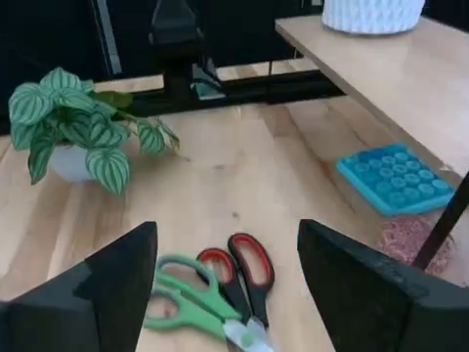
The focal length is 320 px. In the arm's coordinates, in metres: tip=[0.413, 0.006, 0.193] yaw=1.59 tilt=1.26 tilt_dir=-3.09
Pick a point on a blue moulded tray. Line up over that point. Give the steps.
Blue moulded tray: at (387, 174)
Spot straight below the gripper: below the image
Error right in the image ≈ 0.206 m
Error up in the image ≈ 0.230 m
Image right, in the arm's axes = (cos(yaw), sin(yaw)) = (cos(1.59), sin(1.59)) = (-0.019, 1.000)
Image up, in the arm's axes = (-sin(yaw), cos(yaw)) = (-1.000, -0.019)
Move = error right × image right + error up × image up = 0.206 × (-0.019, 1.000) + 0.230 × (-1.000, -0.019) = (-0.234, 0.202) m
Target = tip + move = (0.413, 0.006) + (-0.234, 0.202) = (0.179, 0.208) m
Length of the move = √((-0.234)² + 0.202²) = 0.309 m
Lined up already (within 0.02 m)? 0.309 ≥ 0.02, so no
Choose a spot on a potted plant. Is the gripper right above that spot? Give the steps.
Potted plant: at (72, 123)
Spot straight below the gripper: below the image
Error right in the image ≈ -0.170 m
Error up in the image ≈ 0.267 m
Image right, in the arm's axes = (cos(yaw), sin(yaw)) = (cos(1.59), sin(1.59)) = (-0.019, 1.000)
Image up, in the arm's axes = (-sin(yaw), cos(yaw)) = (-1.000, -0.019)
Move = error right × image right + error up × image up = -0.170 × (-0.019, 1.000) + 0.267 × (-1.000, -0.019) = (-0.264, -0.175) m
Target = tip + move = (0.413, 0.006) + (-0.264, -0.175) = (0.149, -0.169) m
Length of the move = √((-0.264)² + (-0.175)²) = 0.317 m
Lined up (within 0.02 m)? 0.317 ≥ 0.02, so no
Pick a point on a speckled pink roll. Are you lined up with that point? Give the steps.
Speckled pink roll: at (406, 229)
Spot straight below the gripper: below the image
Error right in the image ≈ 0.176 m
Error up in the image ≈ 0.131 m
Image right, in the arm's axes = (cos(yaw), sin(yaw)) = (cos(1.59), sin(1.59)) = (-0.019, 1.000)
Image up, in the arm's axes = (-sin(yaw), cos(yaw)) = (-1.000, -0.019)
Move = error right × image right + error up × image up = 0.176 × (-0.019, 1.000) + 0.131 × (-1.000, -0.019) = (-0.134, 0.174) m
Target = tip + move = (0.413, 0.006) + (-0.134, 0.174) = (0.279, 0.180) m
Length of the move = √((-0.134)² + 0.174²) = 0.220 m
Lined up (within 0.02 m)? 0.220 ≥ 0.02, so no
